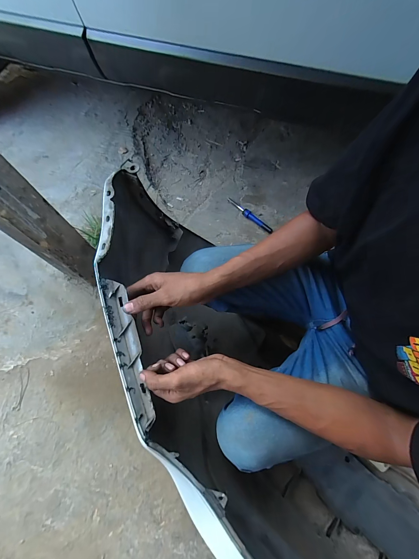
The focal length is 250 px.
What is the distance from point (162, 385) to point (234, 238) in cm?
65.7

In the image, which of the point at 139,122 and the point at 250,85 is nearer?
the point at 250,85

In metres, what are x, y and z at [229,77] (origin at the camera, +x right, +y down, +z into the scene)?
(0.050, -0.501, 0.608)

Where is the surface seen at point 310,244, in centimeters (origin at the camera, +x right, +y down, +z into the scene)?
(18.5, -6.4, 44.9)

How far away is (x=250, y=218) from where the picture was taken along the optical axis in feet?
3.028

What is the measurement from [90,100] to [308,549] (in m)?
1.804

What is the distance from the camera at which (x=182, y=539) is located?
62.7cm

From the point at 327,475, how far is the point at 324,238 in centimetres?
65.0

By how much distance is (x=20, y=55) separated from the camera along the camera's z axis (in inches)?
31.23

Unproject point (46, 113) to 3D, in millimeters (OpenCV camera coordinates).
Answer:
(-769, -782, 1154)

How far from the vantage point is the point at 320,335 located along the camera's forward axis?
535 mm

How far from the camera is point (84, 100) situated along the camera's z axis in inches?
46.08

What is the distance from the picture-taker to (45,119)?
3.743ft

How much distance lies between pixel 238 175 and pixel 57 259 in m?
0.745

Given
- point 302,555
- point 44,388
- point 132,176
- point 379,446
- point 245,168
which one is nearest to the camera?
point 379,446

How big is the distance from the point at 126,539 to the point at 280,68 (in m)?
1.204

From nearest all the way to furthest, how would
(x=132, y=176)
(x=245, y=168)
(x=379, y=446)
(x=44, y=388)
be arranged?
(x=379, y=446)
(x=132, y=176)
(x=44, y=388)
(x=245, y=168)

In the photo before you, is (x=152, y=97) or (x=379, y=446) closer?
(x=379, y=446)

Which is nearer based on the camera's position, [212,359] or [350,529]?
[212,359]

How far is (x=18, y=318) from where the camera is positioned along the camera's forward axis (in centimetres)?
81.5

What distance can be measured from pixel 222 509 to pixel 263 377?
0.981 feet

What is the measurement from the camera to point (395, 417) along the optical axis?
348mm

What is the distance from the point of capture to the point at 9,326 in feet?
2.661
